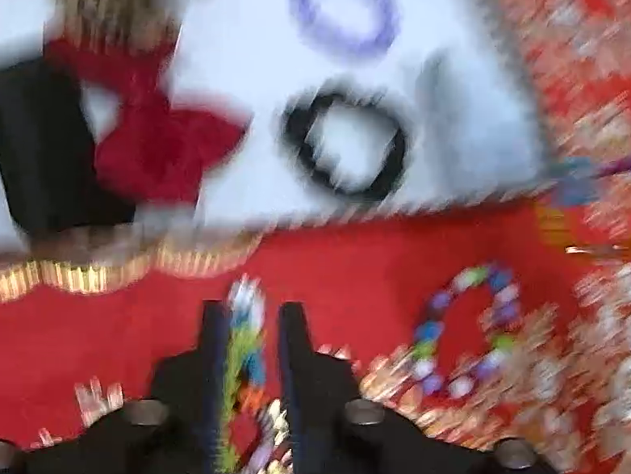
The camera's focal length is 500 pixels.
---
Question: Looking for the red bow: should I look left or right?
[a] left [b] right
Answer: [a] left

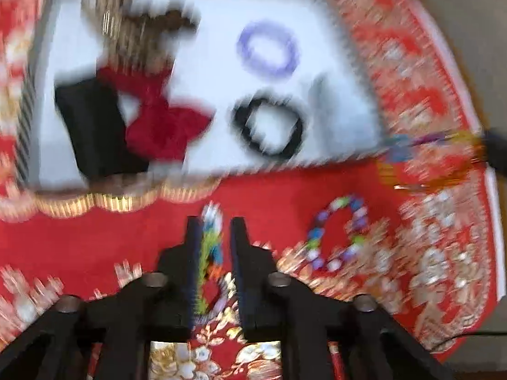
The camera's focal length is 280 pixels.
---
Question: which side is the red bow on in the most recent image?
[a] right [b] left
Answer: [b] left

